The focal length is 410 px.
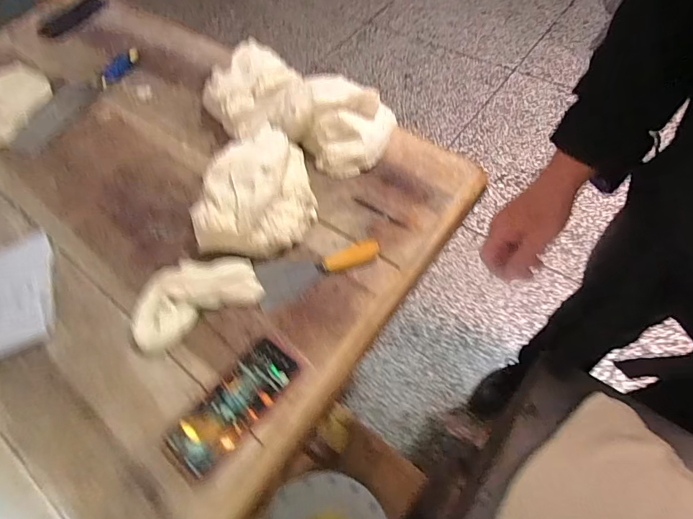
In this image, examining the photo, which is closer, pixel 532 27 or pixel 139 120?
pixel 139 120

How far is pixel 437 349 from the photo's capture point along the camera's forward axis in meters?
1.25

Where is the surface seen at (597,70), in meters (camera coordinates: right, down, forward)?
(0.250, -0.188, 0.385)

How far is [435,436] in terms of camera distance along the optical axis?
1124 millimetres

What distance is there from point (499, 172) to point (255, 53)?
1136 mm

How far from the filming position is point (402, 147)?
68.8cm

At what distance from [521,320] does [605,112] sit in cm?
95.8

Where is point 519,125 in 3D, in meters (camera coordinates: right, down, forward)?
(0.735, -0.568, 1.670)

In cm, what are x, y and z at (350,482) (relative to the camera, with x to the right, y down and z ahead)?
(0.9, 35.0, 64.0)

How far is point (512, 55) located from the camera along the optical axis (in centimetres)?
193.4

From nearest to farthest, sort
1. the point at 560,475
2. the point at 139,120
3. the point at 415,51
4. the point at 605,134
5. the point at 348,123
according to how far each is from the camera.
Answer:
the point at 605,134 < the point at 560,475 < the point at 348,123 < the point at 139,120 < the point at 415,51

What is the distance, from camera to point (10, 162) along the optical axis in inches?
31.60

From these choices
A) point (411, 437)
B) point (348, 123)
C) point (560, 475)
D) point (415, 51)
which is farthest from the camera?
point (415, 51)

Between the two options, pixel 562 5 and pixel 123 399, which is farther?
pixel 562 5

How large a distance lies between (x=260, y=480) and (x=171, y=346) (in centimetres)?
20.6

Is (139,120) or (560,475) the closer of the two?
(560,475)

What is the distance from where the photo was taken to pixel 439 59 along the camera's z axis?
1969mm

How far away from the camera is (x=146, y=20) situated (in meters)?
0.94

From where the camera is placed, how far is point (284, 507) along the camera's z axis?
2.083ft

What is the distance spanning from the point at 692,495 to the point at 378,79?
75.47 inches

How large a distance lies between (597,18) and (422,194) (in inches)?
83.64

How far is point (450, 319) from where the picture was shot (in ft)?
4.21

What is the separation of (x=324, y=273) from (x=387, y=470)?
0.36 m
